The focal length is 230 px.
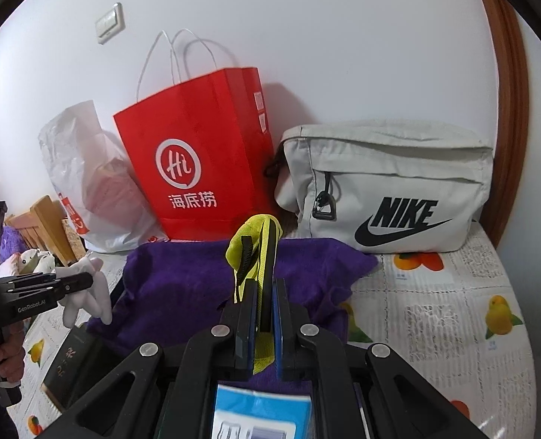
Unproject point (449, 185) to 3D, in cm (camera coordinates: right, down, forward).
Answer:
(24.2, -4.8, 23.8)

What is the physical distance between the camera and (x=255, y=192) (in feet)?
1.091

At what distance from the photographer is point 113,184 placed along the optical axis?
1.211ft

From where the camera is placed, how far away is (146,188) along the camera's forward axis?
379 mm

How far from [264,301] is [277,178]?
301 mm

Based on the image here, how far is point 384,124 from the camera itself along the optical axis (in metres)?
0.285

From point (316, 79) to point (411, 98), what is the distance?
171 millimetres

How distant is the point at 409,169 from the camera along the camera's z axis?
252 mm

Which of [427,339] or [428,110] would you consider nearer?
[427,339]

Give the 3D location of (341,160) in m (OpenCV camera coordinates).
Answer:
(0.089, -0.075, 0.274)

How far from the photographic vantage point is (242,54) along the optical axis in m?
0.324

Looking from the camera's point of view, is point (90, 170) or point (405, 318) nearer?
point (405, 318)

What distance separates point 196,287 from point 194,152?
0.648 feet

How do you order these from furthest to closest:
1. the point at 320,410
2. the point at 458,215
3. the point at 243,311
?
the point at 458,215
the point at 243,311
the point at 320,410

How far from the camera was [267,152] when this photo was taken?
0.365 meters

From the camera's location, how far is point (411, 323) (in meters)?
0.215

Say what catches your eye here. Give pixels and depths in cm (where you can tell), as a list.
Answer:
- red paper bag (200, 151): 30.5 cm
- yellow pouch (257, 248)

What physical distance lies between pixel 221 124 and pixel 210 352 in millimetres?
277
